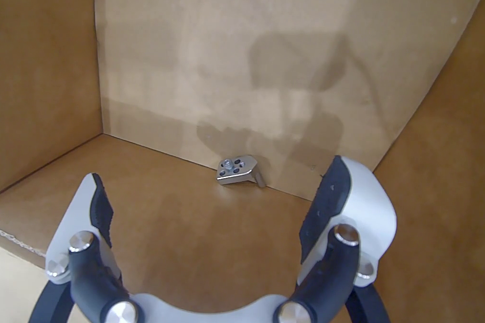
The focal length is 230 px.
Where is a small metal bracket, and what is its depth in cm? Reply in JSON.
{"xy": [242, 168], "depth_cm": 22.2}
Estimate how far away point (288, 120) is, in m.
0.204
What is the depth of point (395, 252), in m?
0.143
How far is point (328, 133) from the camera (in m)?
0.199
